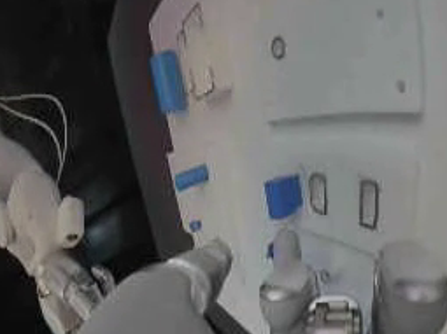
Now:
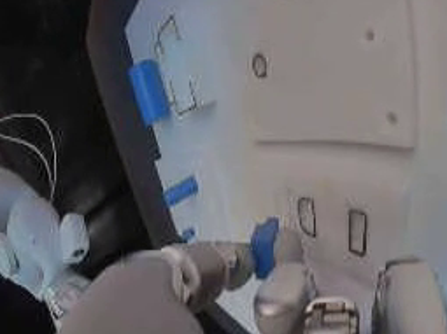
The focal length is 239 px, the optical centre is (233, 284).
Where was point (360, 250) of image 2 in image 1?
[370, 223]
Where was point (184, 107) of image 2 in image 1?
[202, 92]
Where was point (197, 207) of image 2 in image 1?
[206, 195]
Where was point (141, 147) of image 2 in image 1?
[153, 141]
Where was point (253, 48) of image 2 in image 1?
[272, 32]
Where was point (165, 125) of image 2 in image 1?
[181, 114]
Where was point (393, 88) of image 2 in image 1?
[401, 60]
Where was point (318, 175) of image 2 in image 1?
[330, 150]
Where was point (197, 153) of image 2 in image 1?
[210, 140]
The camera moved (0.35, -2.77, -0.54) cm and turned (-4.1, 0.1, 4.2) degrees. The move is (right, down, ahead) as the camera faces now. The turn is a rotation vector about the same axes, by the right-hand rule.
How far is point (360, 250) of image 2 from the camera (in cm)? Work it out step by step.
In image 1: (370, 223)
Lens distortion: too large to triangulate
Depth ≈ 12.9 cm
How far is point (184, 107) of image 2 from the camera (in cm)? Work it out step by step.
In image 1: (202, 92)
Lens distortion: too large to triangulate
Depth ≈ 18.3 cm
